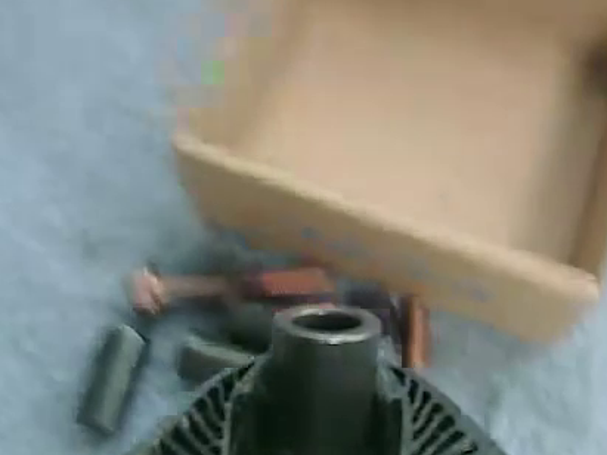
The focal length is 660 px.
| the lone sleeve seen at (112, 374) vs the spot at (375, 423) closest | The spot at (375, 423) |
| range the lone sleeve seen at (112, 374) to the box seen at (389, 241) | 106 mm |
| distance camera to the box seen at (389, 241) | 230 mm |
| nearer the camera, the black sleeve seen at (322, 412) or the spot at (142, 22) | The black sleeve seen at (322, 412) |
| the spot at (56, 392) distance from lens | 247 mm |
| the spot at (204, 39) z-depth | 316 mm |
| lens-to-spot at (355, 302) distance | 256 mm |
